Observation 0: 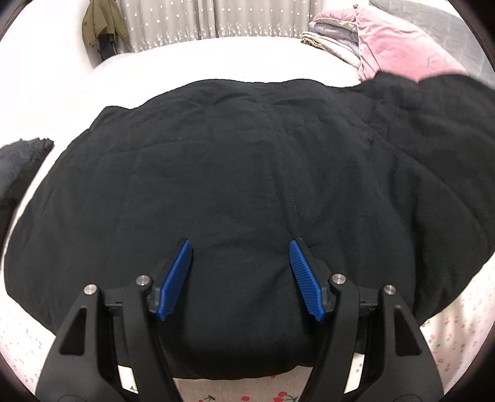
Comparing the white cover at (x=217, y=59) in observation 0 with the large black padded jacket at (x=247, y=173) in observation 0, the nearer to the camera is the large black padded jacket.
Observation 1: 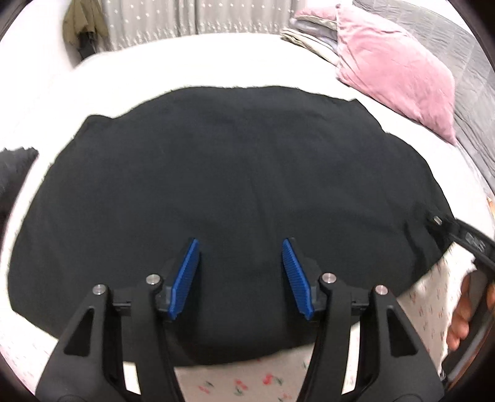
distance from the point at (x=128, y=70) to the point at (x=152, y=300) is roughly 77.4 centimetres
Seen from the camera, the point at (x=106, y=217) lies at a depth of 17.4 centimetres.
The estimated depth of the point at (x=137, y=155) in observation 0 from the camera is 20.1 centimetres.
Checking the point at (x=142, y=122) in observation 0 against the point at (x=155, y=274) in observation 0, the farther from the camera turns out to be the point at (x=142, y=122) in observation 0.
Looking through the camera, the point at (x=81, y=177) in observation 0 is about 19.0 centimetres away.
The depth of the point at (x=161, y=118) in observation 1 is 25.5 centimetres.
